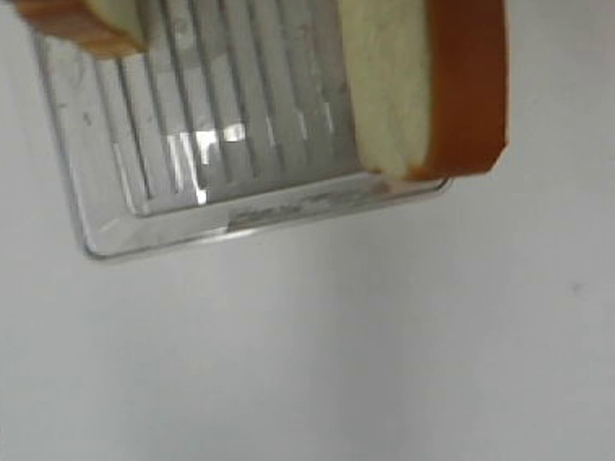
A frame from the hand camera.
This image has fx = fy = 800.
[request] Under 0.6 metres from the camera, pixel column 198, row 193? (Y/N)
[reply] Y
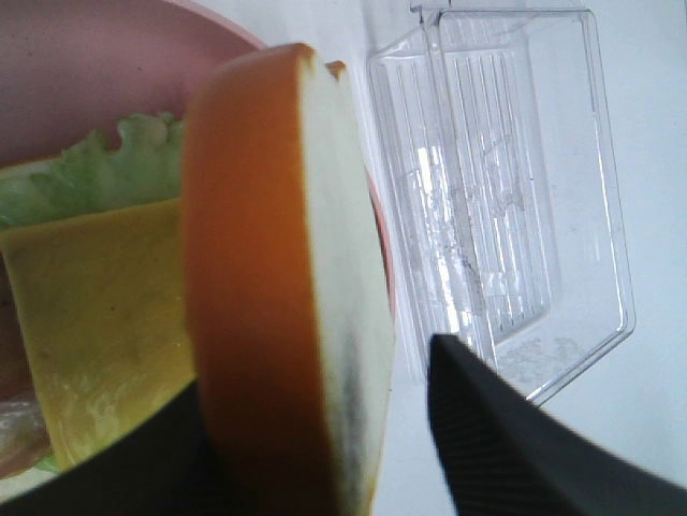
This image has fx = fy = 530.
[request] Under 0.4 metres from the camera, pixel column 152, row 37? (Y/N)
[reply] Y
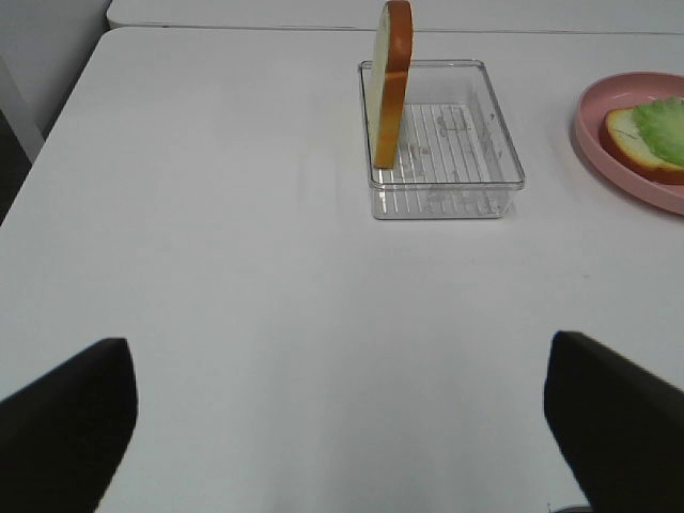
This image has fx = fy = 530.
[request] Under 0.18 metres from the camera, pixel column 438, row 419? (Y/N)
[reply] N
